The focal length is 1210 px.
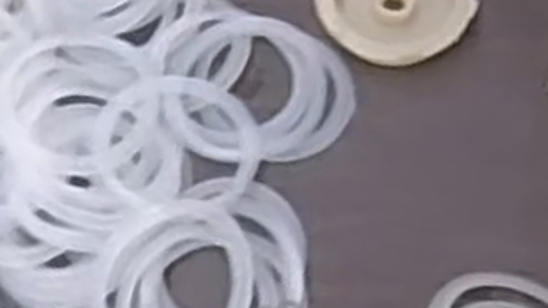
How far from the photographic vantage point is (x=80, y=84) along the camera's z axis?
0.411m

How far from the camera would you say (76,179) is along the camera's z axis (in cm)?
40.3

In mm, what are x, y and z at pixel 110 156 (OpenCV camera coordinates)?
(-53, 1, 400)

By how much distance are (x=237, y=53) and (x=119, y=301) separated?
3.76 inches

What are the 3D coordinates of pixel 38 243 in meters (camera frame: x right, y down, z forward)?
(-0.075, 0.028, 0.392)

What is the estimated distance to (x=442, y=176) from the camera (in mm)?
405

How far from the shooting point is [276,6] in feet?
1.400

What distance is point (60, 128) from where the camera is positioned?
1.331 feet

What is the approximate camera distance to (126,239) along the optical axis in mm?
379

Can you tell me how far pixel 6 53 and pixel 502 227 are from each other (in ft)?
0.566

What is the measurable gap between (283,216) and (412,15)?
89mm

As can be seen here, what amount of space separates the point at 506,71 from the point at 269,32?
0.084m

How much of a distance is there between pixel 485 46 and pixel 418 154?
0.154 feet

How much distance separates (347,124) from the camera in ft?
1.349

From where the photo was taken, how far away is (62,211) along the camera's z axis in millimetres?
393

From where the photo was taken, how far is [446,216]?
398 mm

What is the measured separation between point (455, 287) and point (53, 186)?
0.431 ft

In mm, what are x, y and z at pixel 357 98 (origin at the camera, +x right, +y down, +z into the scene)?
(29, -19, 415)
